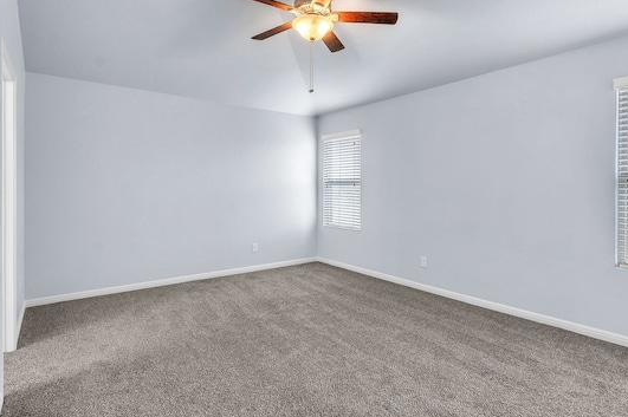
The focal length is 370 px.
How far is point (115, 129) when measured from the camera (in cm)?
434

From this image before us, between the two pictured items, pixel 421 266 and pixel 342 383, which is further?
pixel 421 266

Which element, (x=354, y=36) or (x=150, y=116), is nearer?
(x=354, y=36)

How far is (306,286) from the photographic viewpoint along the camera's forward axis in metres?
4.60

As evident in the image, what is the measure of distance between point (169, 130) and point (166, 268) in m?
1.73

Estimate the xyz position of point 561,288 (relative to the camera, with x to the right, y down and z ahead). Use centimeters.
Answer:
(218, 70, 320)

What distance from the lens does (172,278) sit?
4.79 metres

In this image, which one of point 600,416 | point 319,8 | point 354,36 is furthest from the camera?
point 354,36

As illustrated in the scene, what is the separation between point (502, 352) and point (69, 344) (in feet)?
10.9

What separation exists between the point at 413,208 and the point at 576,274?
1.82 metres

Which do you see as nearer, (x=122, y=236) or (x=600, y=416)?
(x=600, y=416)

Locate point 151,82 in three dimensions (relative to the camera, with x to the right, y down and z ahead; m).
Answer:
(-1.89, -1.49, 4.36)

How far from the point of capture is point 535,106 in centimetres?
331

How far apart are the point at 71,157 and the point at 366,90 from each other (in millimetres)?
3457

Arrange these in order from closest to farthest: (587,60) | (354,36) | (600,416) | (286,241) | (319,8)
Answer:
(600,416)
(319,8)
(587,60)
(354,36)
(286,241)

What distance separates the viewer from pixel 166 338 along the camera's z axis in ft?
10.2

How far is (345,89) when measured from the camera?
473 cm

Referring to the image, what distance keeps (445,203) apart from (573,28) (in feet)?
6.57

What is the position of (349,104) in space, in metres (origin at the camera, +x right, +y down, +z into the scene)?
(0.51, -1.48, 5.19)

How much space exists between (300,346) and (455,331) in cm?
134

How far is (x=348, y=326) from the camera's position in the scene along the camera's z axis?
10.8 ft

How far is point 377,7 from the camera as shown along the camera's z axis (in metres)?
3.15

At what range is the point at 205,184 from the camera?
196 inches
